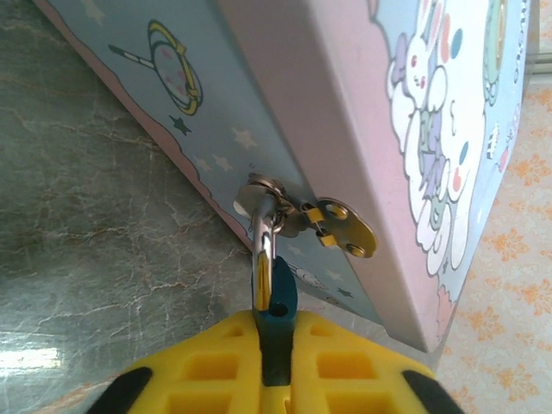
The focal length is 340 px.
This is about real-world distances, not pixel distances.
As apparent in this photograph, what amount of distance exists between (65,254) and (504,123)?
0.17 m

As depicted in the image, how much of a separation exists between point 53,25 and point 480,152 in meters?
0.14

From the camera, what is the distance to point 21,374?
0.10m

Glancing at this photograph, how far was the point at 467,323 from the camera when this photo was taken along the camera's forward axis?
592 millimetres

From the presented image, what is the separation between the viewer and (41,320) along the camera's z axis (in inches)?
3.88

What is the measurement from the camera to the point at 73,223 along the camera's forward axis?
99mm

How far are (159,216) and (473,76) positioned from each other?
4.25 inches

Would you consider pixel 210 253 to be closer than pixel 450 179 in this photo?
No

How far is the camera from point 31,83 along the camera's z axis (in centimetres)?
8.5

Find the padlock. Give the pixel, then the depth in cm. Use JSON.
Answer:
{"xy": [279, 301], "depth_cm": 8.1}

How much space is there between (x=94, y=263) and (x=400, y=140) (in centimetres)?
9.6

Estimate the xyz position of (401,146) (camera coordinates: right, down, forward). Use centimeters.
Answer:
(2.7, -1.3, 7.2)

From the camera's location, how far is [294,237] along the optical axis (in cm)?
10.8

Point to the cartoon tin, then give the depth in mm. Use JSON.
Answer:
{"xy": [345, 104], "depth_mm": 54}

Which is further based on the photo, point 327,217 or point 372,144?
point 327,217

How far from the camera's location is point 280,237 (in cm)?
11.5

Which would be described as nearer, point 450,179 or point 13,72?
point 13,72

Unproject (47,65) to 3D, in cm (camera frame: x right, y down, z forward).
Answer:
(-5.8, -3.7, 8.6)

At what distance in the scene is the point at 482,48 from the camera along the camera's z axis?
0.316 feet
